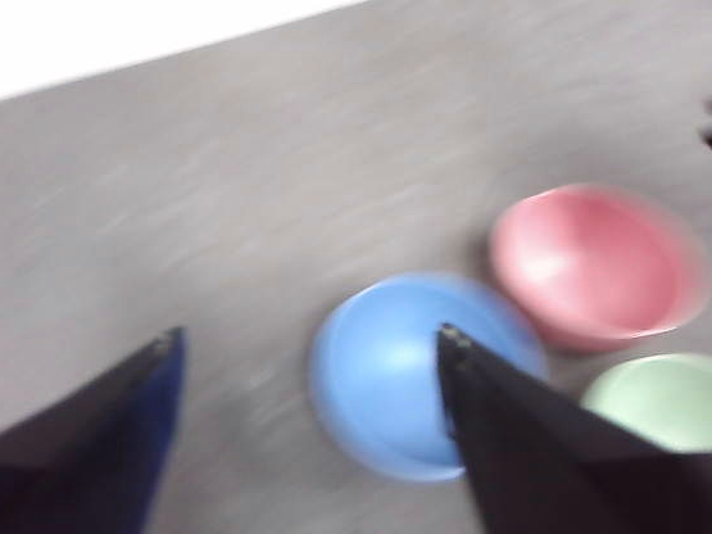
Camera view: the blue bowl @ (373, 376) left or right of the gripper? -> right
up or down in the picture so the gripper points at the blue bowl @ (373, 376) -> down
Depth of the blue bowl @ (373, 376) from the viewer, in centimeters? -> 47.2
